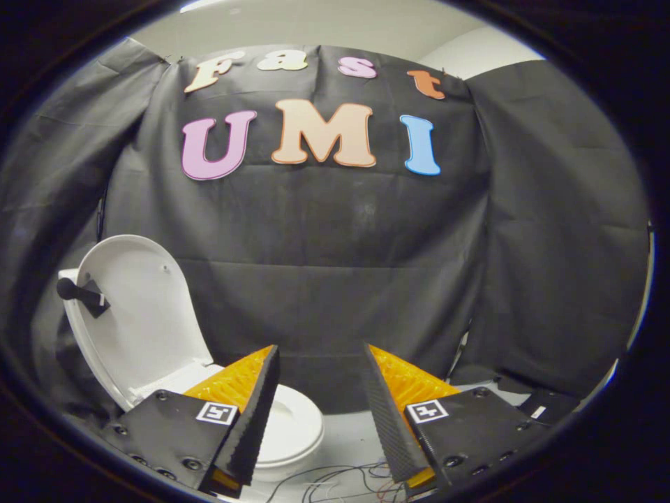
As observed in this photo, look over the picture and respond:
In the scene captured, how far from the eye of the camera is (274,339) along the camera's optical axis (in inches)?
27.91

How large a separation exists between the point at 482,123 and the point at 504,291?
945 mm

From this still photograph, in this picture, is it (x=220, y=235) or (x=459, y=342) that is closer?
(x=220, y=235)

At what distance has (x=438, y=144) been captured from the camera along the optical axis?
75.8cm

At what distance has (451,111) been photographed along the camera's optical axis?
763 mm

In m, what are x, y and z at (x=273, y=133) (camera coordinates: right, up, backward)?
(-0.198, 0.459, -0.653)

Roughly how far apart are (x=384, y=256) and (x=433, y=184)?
1.209 feet

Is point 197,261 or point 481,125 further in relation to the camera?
point 481,125

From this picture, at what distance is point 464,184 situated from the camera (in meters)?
0.798

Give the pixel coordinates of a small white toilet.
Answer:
(292, 436)

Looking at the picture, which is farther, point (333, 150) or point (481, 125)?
point (481, 125)

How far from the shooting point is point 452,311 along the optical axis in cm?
81.9

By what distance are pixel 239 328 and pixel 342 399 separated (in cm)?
53.5

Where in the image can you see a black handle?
[81,294]

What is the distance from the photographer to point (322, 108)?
26.08 inches

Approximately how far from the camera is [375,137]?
0.709m

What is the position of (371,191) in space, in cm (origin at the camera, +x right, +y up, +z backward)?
(12.2, 22.9, -72.5)

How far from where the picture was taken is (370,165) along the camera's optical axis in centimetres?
70.8

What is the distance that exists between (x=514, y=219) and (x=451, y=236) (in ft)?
1.098
